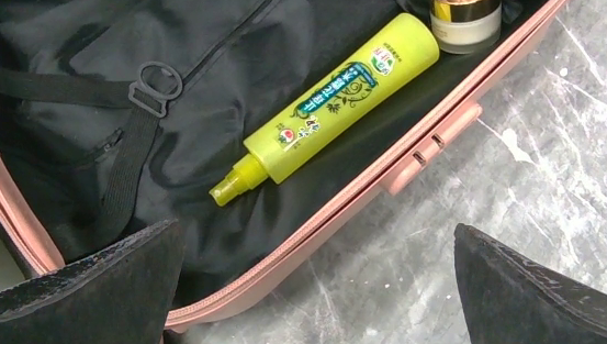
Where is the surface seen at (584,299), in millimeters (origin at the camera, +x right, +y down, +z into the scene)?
(53, 24, 85)

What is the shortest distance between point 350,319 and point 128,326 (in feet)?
0.798

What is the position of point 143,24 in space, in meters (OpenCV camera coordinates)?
(-0.141, -0.130, 0.429)

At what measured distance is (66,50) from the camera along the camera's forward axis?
430 mm

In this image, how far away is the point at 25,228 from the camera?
0.268m

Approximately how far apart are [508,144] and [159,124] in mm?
282

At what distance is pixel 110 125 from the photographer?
15.72 inches

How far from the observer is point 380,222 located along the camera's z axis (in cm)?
35.9

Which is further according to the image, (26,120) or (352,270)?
(26,120)

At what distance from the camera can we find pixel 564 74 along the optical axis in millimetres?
384

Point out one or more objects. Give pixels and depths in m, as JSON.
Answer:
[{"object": "yellow-green spray bottle", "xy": [337, 110], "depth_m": 0.359}]

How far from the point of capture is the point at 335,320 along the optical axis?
0.338 metres

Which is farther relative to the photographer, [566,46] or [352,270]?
[566,46]

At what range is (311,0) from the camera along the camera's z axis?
396 mm

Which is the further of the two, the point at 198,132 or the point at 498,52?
the point at 198,132

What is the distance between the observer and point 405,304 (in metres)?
0.335

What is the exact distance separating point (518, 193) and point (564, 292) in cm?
29.0

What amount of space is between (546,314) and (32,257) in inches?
10.11
